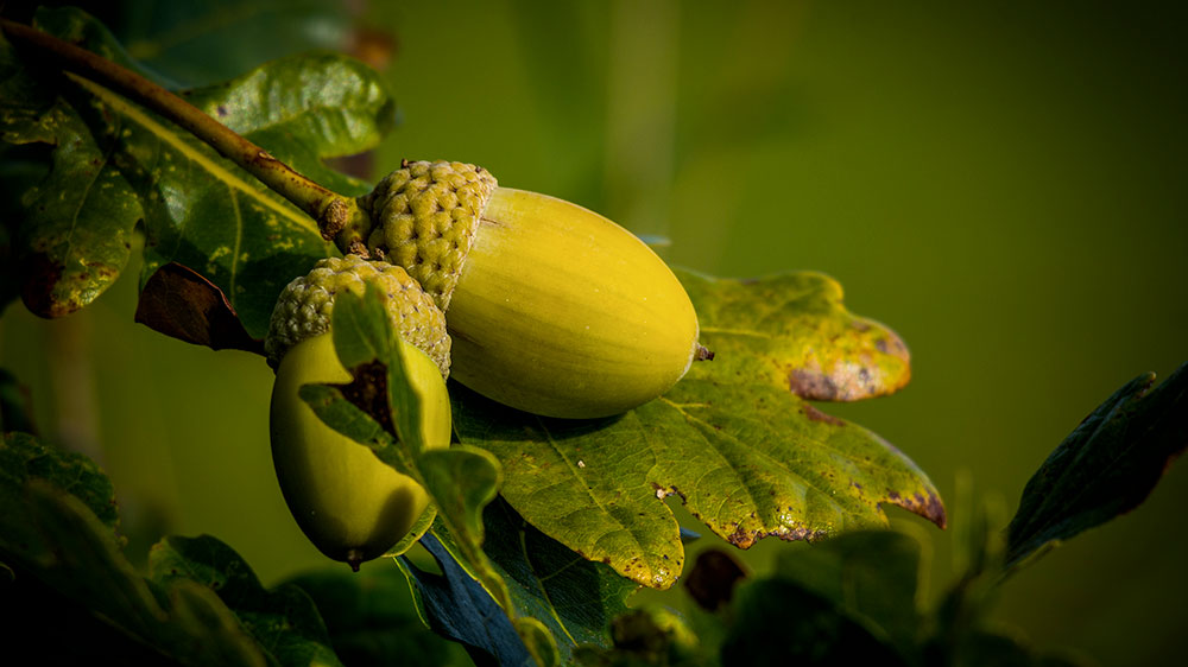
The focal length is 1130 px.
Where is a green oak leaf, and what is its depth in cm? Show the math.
Location: (712, 440)
Edges: (505, 490), (904, 376)
Apparent span = sqrt((904 - 505)^2 + (490 - 376)^2) = 415 px
Actual span ≈ 3.6 cm
Distance = focal length * actual span / apparent span = 1130 * 3.6 / 415 = 9.8 cm
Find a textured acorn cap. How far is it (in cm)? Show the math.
Location: (354, 277)
Edges: (276, 305), (444, 317)
Apparent span = sqrt((444 - 276)^2 + (317 - 305)^2) = 168 px
Actual span ≈ 1.3 cm
Distance = focal length * actual span / apparent span = 1130 * 1.3 / 168 = 8.7 cm
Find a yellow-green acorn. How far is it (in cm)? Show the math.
Location: (535, 290)
Edges: (374, 190), (677, 379)
Apparent span = sqrt((677 - 374)^2 + (379 - 190)^2) = 357 px
Actual span ≈ 3.0 cm
Distance = focal length * actual span / apparent span = 1130 * 3.0 / 357 = 9.5 cm
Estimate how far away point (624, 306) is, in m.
0.093
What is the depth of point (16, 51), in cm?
10.6
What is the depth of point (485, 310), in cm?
9.3
